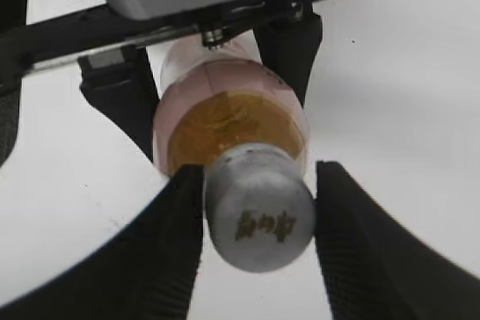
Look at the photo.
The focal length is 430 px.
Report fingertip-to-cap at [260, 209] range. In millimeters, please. 12 mm
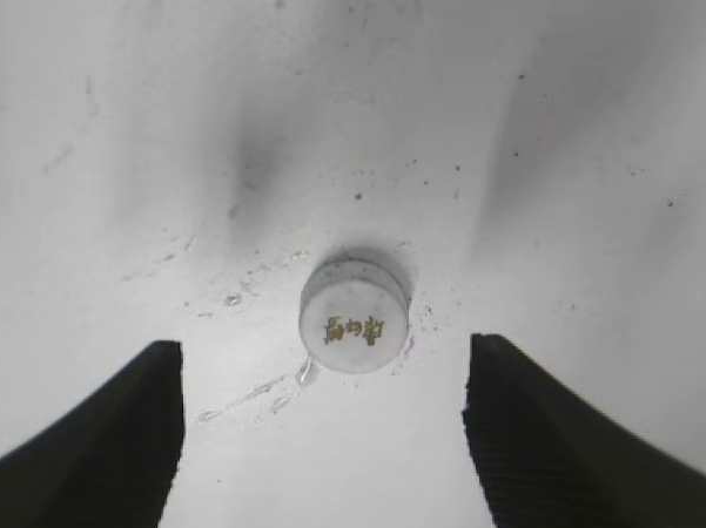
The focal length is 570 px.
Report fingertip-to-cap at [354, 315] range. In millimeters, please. 28 mm
